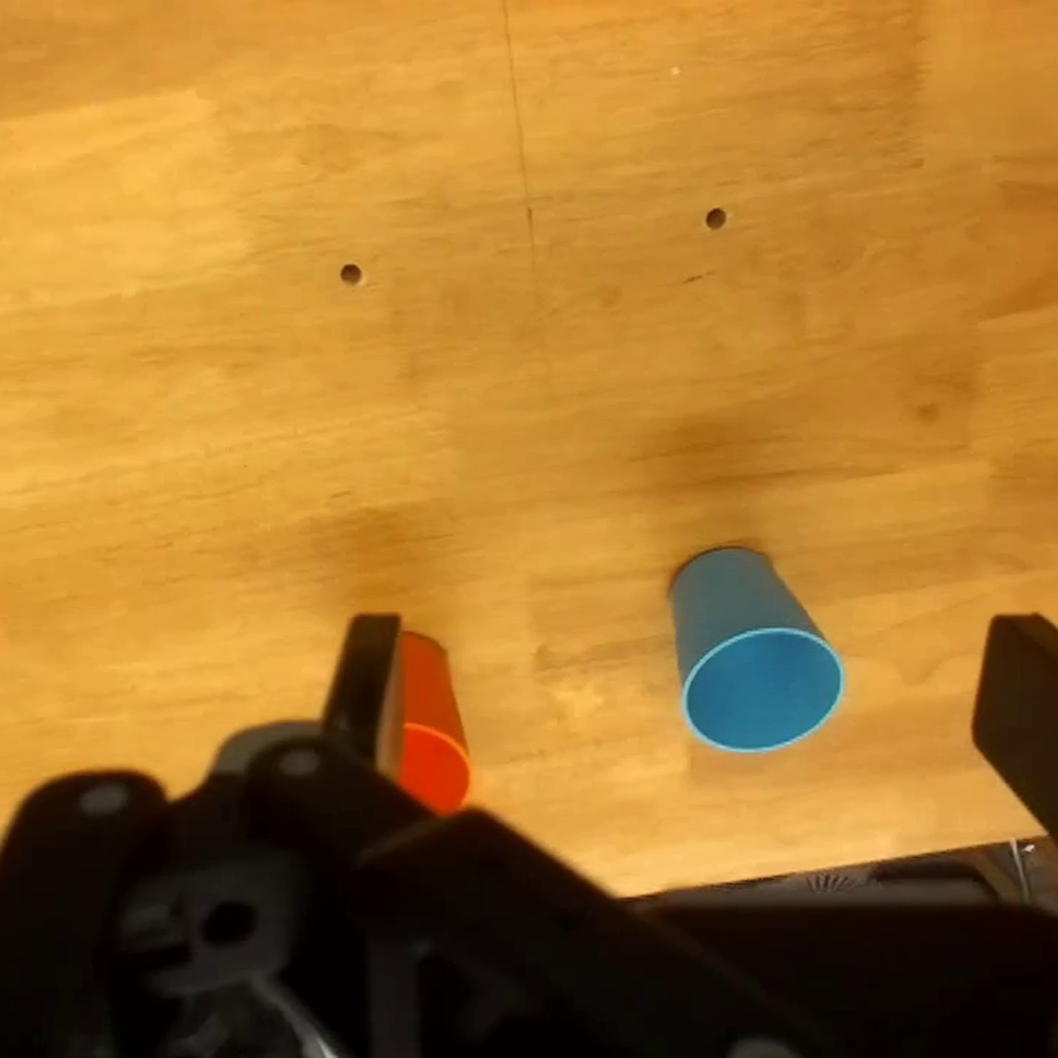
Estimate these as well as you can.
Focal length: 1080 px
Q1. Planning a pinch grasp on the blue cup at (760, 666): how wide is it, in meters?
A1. 0.076 meters.

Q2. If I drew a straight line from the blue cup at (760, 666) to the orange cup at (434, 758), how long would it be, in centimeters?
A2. 17.8 centimeters.

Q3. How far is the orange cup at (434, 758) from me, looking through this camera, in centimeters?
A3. 56.6 centimeters.

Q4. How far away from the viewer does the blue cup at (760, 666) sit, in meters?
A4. 0.566 meters.

